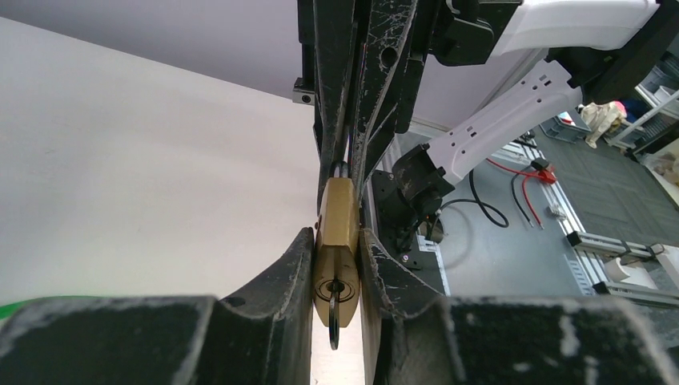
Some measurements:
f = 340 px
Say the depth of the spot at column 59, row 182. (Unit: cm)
43.5 centimetres
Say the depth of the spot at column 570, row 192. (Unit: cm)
254.6 centimetres
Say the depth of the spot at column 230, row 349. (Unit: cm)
4.7 centimetres
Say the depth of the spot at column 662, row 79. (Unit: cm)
311.1 centimetres
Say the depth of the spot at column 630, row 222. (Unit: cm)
261.3 centimetres
